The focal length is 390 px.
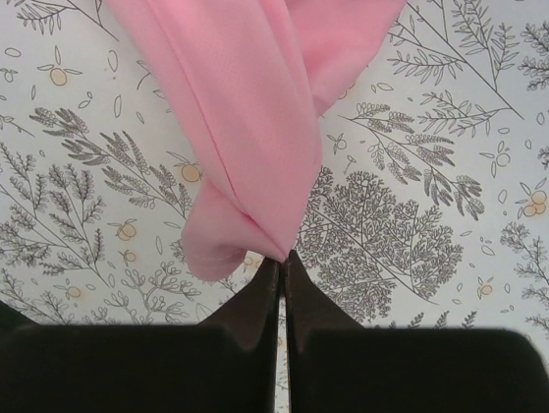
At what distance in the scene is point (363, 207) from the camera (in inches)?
9.50

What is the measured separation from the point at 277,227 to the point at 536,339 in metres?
0.256

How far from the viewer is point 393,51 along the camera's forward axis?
0.667 ft

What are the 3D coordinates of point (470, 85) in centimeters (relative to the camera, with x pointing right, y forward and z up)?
(10.8, 20.8, 6.7)

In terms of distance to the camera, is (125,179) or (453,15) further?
(125,179)

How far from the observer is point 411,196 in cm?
23.6

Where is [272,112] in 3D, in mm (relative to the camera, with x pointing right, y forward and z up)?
(-1, 141, 34)

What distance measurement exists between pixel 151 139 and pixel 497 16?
0.655 ft

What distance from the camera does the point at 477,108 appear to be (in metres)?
0.213

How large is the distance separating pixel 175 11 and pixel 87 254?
0.604 feet

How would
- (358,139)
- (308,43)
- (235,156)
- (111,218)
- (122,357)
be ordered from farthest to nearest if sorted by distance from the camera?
(111,218), (358,139), (308,43), (235,156), (122,357)

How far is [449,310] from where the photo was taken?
0.270m

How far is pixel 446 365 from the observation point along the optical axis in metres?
0.031

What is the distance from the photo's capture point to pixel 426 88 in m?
0.210

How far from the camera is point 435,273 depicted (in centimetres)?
25.8

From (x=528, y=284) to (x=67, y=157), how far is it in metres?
0.314

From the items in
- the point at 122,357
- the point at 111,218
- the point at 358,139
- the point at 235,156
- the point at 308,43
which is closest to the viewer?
the point at 122,357

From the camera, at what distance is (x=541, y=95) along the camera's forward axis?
0.209 metres

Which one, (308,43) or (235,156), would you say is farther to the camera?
(308,43)

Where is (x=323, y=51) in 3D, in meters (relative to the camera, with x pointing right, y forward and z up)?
(0.025, 0.192, 0.077)

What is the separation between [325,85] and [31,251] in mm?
224

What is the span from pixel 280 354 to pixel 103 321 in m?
0.284

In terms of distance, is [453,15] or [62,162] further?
[62,162]
